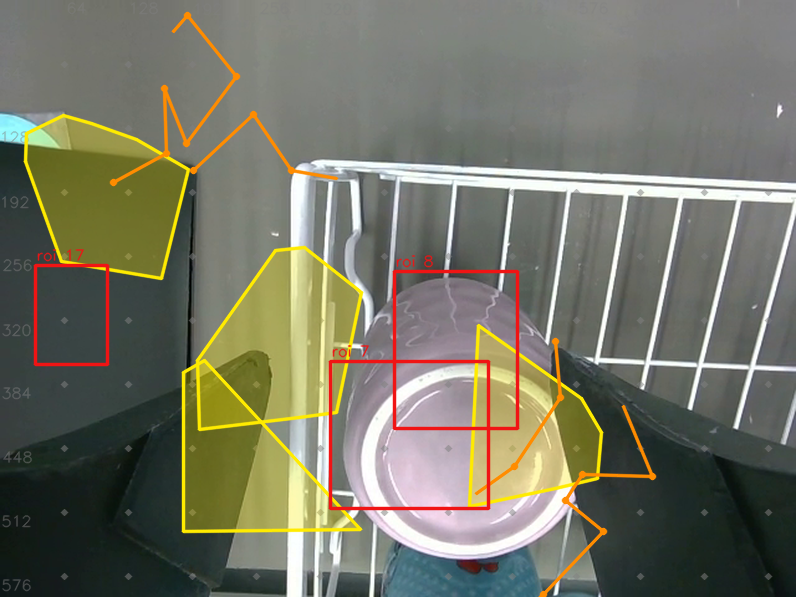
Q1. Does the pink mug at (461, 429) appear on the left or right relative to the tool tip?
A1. right

